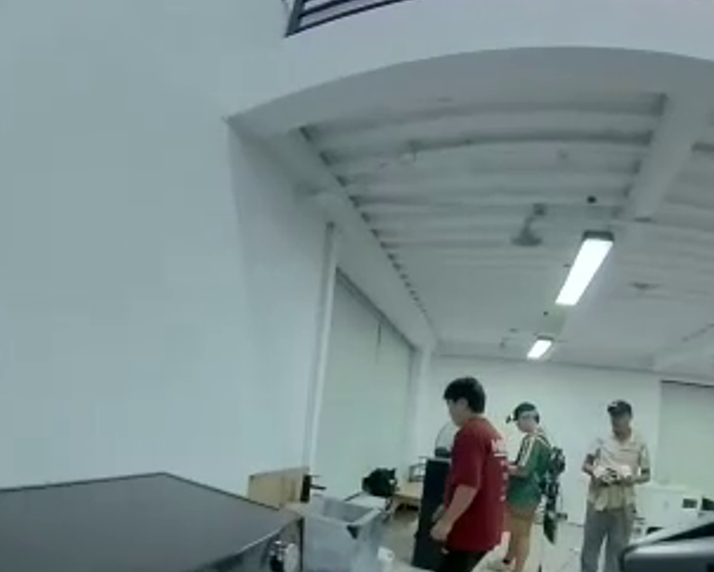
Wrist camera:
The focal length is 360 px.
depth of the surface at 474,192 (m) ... 2.57
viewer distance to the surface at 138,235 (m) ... 1.18
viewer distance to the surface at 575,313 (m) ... 4.24
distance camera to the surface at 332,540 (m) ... 1.51
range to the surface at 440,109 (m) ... 1.95
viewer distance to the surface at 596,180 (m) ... 2.18
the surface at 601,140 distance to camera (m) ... 1.86
